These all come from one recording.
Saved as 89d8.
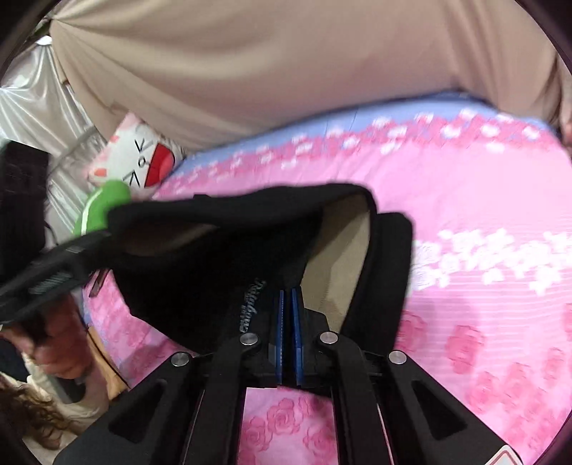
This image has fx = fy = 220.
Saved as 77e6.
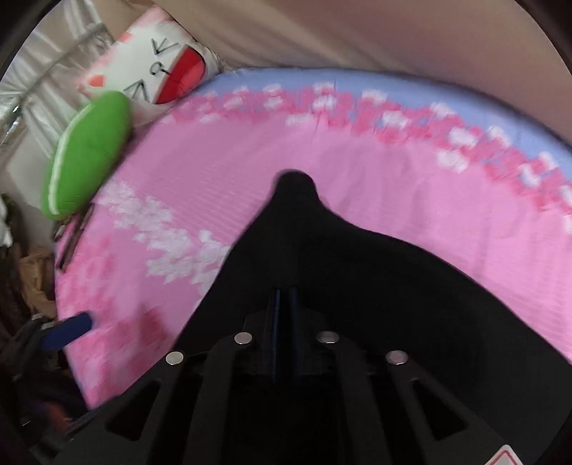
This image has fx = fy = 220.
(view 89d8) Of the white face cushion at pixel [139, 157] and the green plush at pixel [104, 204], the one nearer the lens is the green plush.
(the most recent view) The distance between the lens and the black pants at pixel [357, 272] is 5.9 inches.
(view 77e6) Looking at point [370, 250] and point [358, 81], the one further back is point [358, 81].
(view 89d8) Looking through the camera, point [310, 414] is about 5.3 inches away.
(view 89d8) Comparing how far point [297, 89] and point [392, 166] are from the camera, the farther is point [297, 89].
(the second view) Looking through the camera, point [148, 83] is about 15.0 inches away.
